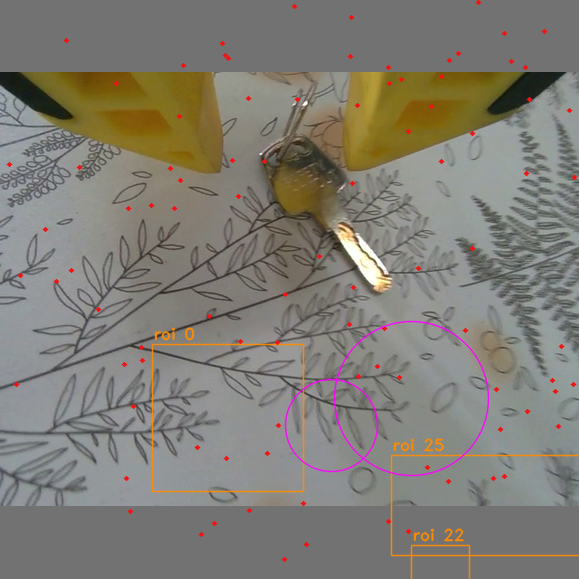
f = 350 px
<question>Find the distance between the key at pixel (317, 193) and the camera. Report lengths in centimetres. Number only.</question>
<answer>10.3</answer>
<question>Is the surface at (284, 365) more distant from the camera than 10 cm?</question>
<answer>No.</answer>
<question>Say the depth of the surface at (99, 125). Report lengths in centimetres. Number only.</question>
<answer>6.6</answer>
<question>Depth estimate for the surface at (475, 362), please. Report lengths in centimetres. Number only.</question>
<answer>10.2</answer>
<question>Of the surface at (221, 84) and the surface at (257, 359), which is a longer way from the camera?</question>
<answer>surface at (221, 84)</answer>
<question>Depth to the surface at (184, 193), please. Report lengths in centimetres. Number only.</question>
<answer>9.3</answer>
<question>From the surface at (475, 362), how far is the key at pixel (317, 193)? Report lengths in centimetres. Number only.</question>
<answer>6.7</answer>
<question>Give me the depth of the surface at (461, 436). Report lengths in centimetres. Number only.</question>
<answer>9.4</answer>
